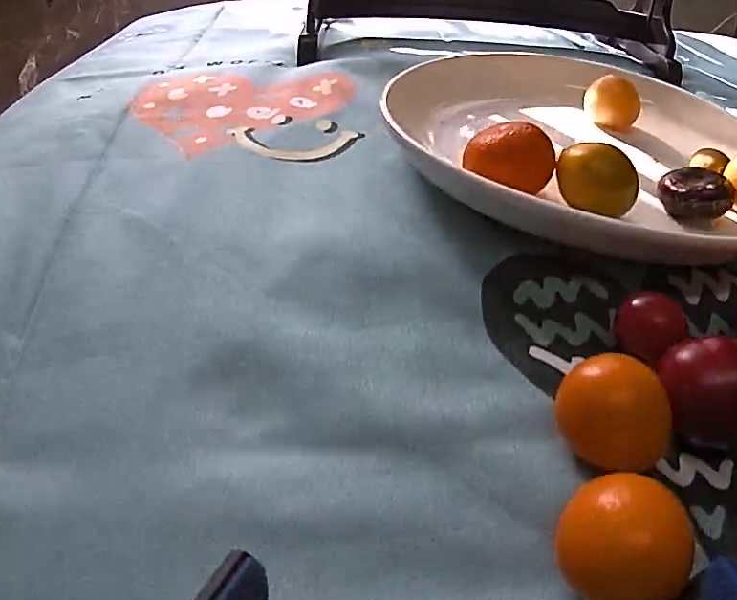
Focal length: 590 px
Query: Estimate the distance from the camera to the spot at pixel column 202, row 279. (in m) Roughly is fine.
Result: 0.24 m.
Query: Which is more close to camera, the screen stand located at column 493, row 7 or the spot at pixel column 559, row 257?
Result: The spot at pixel column 559, row 257, it seems.
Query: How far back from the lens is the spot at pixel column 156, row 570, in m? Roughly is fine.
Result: Close to 0.15 m.
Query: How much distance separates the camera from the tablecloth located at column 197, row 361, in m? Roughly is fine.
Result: Maybe 0.21 m.
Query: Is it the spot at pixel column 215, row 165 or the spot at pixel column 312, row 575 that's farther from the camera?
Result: The spot at pixel column 215, row 165, it's more distant.
